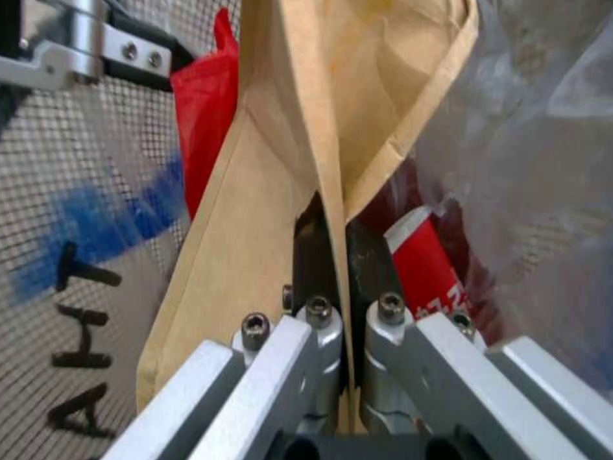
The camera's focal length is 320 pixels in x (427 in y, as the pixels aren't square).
Camera-to-point at <52, 52> range in inches?
4.9 in
Could you work out the distance between the point at <67, 48> and the point at <8, 65> in inches?
0.8 in
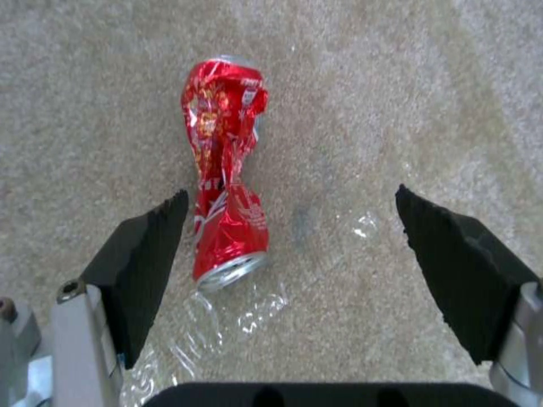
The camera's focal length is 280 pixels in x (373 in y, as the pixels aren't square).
Camera-to-can at <227, 187> range in inches?
7.6 in
Could you work out the distance between the point at <316, 44> and the can at <227, 187> in inches?
5.9 in
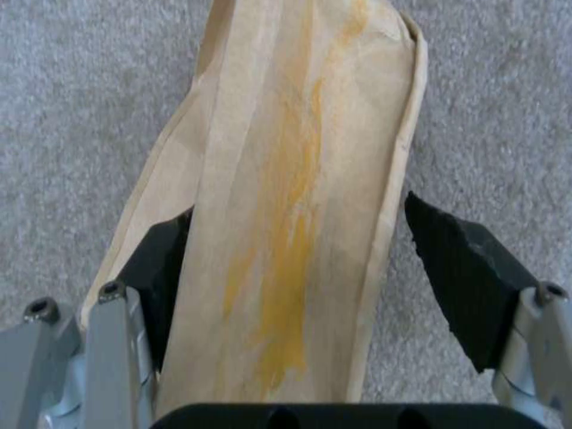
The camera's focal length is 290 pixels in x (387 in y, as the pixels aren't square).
Camera-to-carpet at <89, 89> range in inches?
6.7 in
Could you work out the distance between the carpet at <89, 89> and the point at <385, 45> in inches?
6.7 in
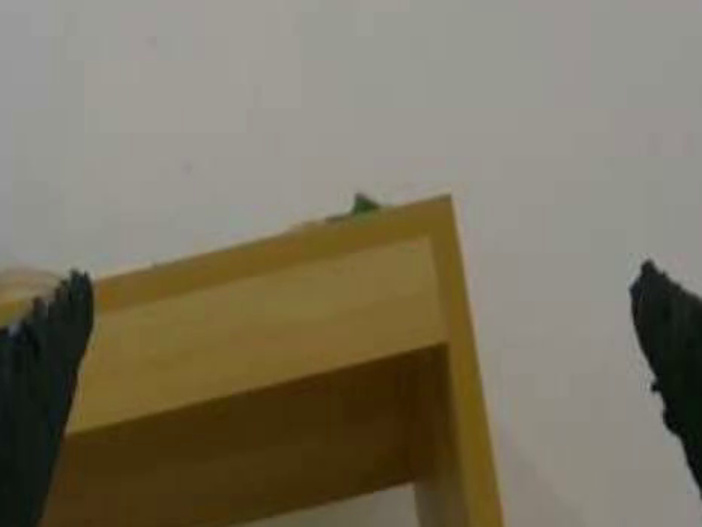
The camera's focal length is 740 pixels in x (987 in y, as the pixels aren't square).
Camera-to-table at <256, 330> range in inches?
26.1 in
Could you work out the distance between the point at <198, 113> and the table at <256, 330> in inches?
22.4 in
